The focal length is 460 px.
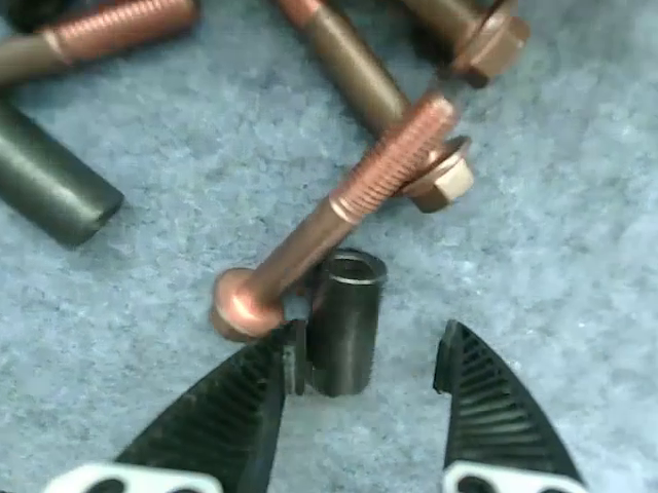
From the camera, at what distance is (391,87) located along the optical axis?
0.313 ft

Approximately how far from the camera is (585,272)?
120 millimetres

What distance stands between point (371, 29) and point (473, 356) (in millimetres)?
77

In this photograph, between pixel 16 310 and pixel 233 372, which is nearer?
pixel 233 372

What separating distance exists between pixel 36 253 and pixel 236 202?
0.180 feet

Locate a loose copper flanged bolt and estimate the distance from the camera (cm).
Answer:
(339,220), 9.9 cm

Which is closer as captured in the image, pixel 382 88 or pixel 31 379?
pixel 382 88

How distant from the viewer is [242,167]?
0.367ft

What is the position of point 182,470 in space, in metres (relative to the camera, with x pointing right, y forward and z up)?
(-0.026, 0.076, -0.037)

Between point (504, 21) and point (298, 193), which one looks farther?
point (298, 193)

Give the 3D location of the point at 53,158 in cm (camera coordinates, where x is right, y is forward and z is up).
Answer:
(-6.2, 10.1, 1.9)

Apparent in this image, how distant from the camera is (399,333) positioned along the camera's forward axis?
0.128m

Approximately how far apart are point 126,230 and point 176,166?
2.2 cm

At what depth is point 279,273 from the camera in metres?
0.108

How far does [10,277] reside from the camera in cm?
12.3

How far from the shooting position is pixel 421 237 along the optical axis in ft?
0.385

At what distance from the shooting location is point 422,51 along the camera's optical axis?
0.334 ft

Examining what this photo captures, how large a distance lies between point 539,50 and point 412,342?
0.257 feet

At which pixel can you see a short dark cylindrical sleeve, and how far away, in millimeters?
(343, 325), 110 millimeters
